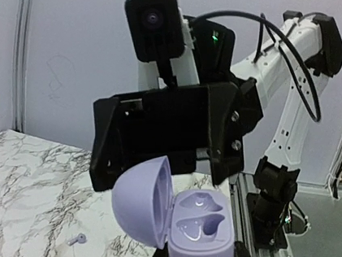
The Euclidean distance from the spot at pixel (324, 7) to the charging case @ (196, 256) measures seventy-four centimetres.
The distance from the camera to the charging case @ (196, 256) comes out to seven centimetres.
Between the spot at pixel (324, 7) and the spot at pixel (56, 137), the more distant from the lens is the spot at pixel (56, 137).
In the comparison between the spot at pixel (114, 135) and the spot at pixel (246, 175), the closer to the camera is the spot at pixel (114, 135).
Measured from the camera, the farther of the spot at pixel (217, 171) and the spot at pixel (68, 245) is the spot at pixel (68, 245).
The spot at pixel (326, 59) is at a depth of forty centimetres.
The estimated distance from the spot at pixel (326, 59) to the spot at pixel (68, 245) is fifty-four centimetres.
